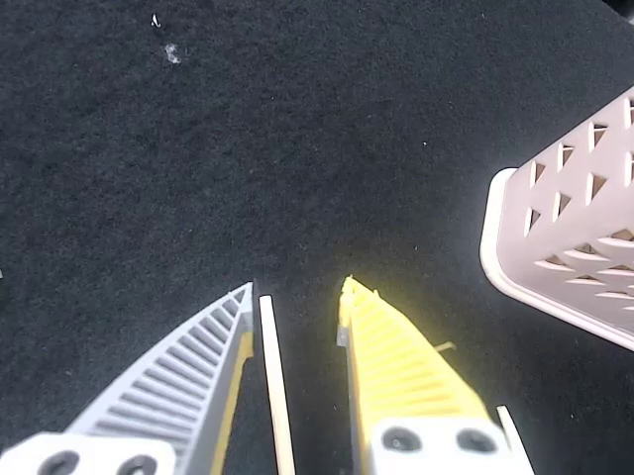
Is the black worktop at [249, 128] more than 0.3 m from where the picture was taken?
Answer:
no
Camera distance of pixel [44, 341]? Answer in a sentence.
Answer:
That's 0.158 m.
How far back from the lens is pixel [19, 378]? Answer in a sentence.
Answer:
The depth is 0.151 m.
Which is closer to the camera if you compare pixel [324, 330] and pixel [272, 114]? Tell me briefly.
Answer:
pixel [324, 330]
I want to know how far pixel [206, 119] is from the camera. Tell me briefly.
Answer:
Roughly 0.211 m.
